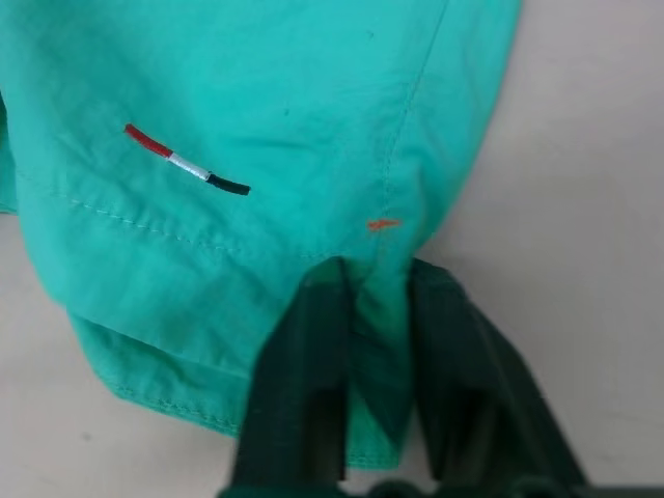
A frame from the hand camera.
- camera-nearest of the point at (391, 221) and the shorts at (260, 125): point at (391, 221)
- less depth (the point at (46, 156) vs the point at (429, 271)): point at (429, 271)
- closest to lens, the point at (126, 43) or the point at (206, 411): point at (206, 411)
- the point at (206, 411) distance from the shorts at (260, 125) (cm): 7.4
